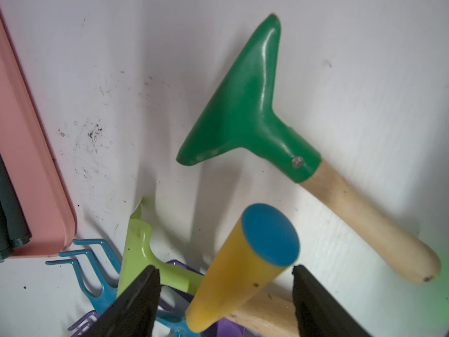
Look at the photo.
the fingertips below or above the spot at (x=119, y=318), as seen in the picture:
above
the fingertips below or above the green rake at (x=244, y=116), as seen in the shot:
below
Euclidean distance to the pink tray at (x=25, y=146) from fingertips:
22 centimetres
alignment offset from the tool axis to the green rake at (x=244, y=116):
right: 1 centimetre, then up: 7 centimetres
